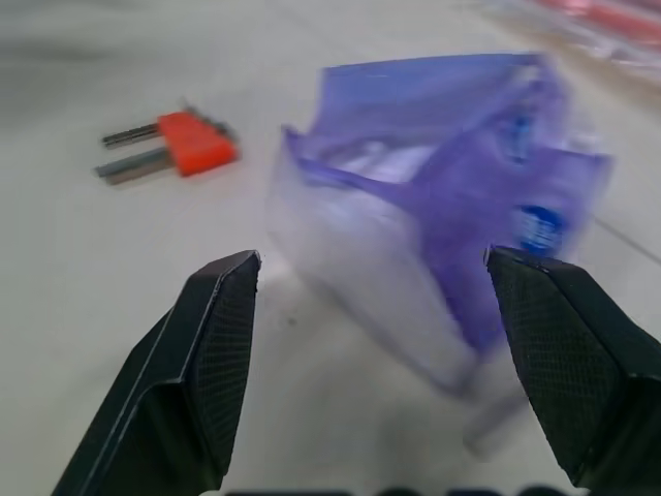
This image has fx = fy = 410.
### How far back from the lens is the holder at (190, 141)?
About 0.212 metres

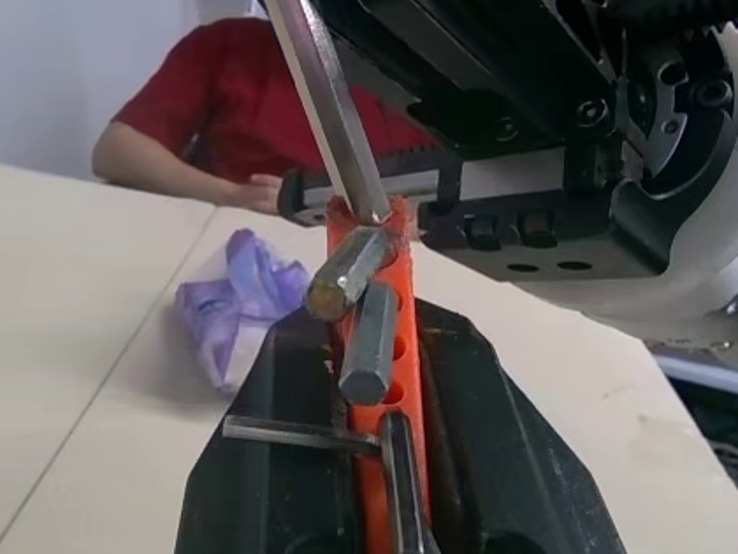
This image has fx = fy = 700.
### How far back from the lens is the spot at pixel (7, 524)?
About 0.291 metres

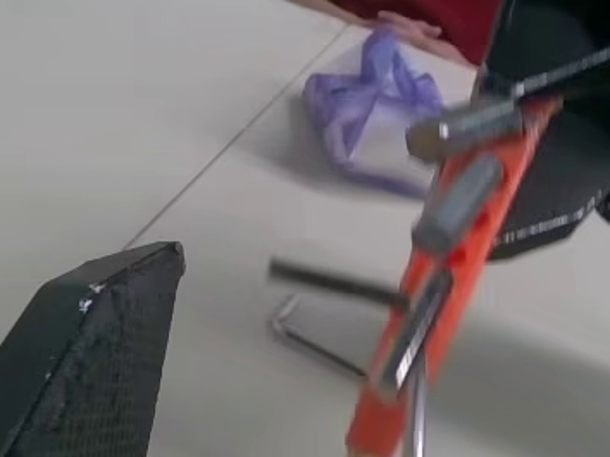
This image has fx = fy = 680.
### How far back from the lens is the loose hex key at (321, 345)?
About 0.286 metres

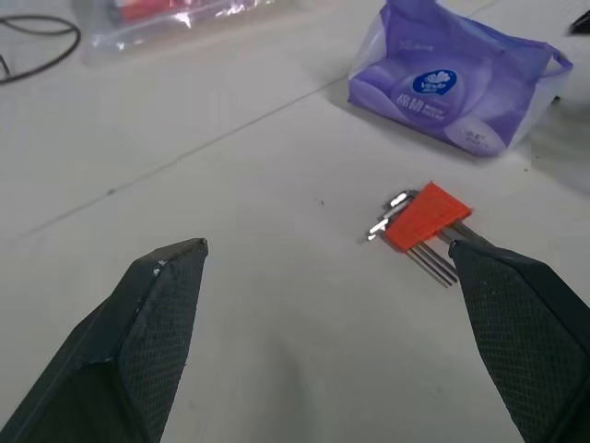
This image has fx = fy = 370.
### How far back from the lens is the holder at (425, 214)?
About 0.206 metres

